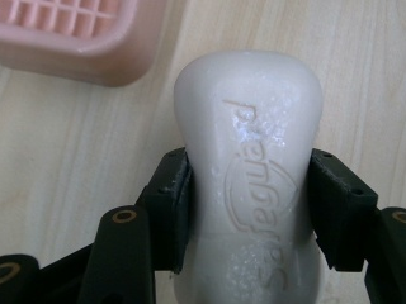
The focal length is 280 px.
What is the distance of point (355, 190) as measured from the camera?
0.218 ft

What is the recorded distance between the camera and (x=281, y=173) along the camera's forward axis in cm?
7.5

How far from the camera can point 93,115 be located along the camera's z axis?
0.141m

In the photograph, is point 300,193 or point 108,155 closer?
point 300,193

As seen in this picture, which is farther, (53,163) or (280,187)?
(53,163)

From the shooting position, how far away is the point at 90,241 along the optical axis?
0.445ft

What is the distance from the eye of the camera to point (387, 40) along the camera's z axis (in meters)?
0.144

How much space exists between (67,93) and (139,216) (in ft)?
0.335

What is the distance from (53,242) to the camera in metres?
0.136

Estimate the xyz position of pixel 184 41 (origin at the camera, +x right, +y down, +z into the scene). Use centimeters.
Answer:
(-0.9, -5.8, 14.5)

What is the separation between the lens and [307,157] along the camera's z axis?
0.264 feet

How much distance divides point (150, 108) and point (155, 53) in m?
0.029

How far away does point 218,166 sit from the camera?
7.5cm

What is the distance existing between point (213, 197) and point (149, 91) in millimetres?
85

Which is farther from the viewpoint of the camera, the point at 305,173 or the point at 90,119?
the point at 90,119

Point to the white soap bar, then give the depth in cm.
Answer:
[249,184], 7.4 cm

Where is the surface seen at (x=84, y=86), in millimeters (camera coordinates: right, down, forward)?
(-59, -33, 143)

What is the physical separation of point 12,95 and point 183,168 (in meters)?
0.113
